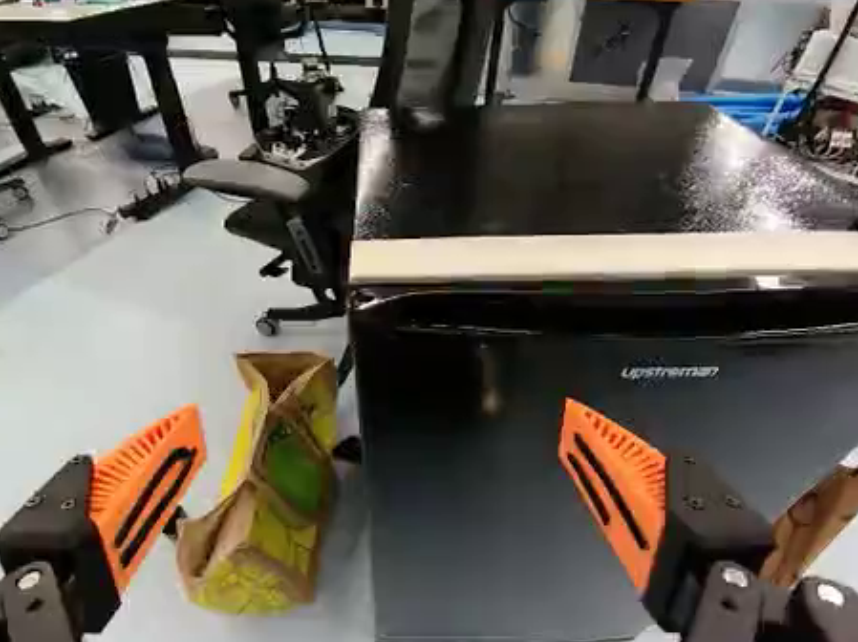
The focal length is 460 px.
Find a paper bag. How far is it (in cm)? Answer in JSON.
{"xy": [260, 509], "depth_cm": 79.4}
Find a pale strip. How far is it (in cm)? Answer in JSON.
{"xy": [629, 256], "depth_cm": 33.1}
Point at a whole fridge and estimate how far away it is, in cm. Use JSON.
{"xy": [532, 165], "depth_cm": 45.7}
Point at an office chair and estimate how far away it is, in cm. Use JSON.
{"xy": [430, 29], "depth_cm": 73.0}
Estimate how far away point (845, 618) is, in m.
0.093
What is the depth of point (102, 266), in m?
1.761
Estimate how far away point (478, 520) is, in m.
0.488
